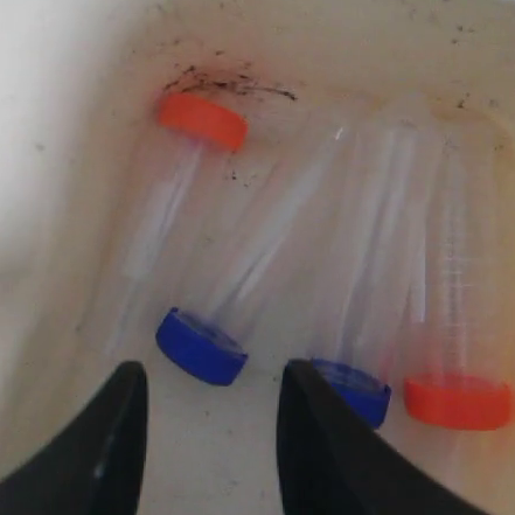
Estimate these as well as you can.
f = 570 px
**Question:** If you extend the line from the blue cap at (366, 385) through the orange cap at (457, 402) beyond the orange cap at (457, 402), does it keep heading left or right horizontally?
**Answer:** Right

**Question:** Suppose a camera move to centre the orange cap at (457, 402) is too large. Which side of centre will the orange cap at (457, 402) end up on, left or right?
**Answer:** Left

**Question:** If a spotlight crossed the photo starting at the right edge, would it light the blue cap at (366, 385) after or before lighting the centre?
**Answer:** Before

